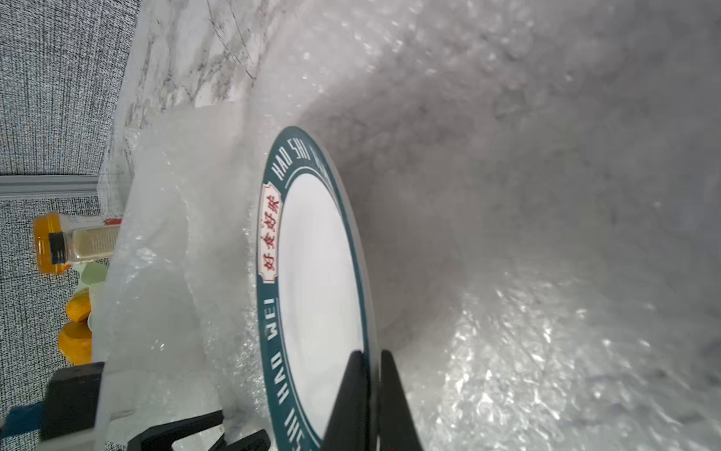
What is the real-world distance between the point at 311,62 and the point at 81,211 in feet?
3.062

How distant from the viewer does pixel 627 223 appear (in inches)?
3.60

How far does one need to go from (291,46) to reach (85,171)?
894 millimetres

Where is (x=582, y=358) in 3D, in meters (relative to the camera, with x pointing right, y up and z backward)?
(0.080, -0.044, -0.105)

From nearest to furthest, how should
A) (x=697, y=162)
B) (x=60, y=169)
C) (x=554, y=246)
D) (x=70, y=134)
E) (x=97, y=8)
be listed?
1. (x=697, y=162)
2. (x=554, y=246)
3. (x=97, y=8)
4. (x=70, y=134)
5. (x=60, y=169)

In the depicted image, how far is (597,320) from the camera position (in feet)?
0.329

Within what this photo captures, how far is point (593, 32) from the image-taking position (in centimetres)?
9.0

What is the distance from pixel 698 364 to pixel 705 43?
8.7cm

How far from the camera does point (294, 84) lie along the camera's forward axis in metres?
0.200

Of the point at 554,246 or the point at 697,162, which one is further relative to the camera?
the point at 554,246

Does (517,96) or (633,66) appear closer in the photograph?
(633,66)

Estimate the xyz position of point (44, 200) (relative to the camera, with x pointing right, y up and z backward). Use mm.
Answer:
(-781, 60, -758)

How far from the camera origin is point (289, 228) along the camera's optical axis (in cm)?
18.8

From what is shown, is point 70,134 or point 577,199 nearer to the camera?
point 577,199

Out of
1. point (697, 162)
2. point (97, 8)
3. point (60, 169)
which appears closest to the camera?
point (697, 162)

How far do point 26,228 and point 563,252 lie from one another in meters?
1.061

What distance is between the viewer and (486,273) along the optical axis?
12.5 centimetres

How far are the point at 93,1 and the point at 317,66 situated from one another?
1.605 ft

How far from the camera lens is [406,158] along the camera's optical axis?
0.477 feet

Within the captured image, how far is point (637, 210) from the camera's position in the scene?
89mm

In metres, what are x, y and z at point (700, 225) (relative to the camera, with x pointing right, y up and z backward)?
(0.099, 0.000, -0.081)

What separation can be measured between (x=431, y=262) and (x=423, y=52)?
0.093 m

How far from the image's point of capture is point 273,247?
0.208 meters
